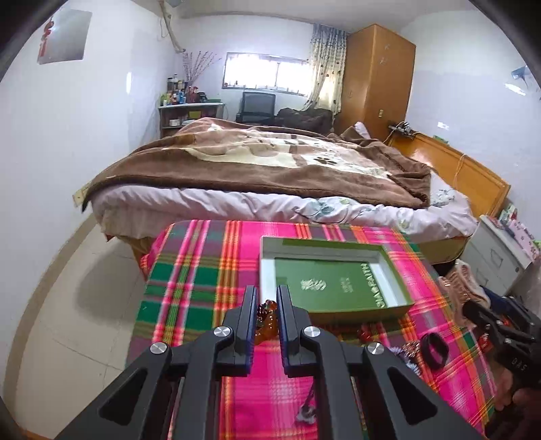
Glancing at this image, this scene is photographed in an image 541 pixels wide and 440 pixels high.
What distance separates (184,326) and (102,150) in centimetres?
158.9

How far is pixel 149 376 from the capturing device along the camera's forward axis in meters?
0.050

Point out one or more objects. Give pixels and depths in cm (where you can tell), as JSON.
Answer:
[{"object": "amber bead bracelet", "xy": [267, 320]}, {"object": "plaid tablecloth", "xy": [203, 271], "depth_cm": 31.5}]

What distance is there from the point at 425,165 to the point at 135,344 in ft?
5.463

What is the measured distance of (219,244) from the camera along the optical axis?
371mm

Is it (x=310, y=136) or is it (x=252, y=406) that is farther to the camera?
(x=310, y=136)

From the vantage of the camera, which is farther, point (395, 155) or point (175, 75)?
point (175, 75)

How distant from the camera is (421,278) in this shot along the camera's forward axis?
0.351m

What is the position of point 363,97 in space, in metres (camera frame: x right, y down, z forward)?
(0.991, -1.445, 1.634)

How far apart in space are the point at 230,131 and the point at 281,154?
1.219ft

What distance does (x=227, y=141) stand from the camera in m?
1.048

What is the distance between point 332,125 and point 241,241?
2.568 m

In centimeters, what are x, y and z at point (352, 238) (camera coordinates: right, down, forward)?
(18.7, 0.3, 43.5)

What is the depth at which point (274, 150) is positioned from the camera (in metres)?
1.045

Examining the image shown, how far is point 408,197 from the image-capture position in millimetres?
879

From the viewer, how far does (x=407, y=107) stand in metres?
1.581

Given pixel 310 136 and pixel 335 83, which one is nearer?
pixel 310 136

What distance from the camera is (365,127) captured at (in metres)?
1.747
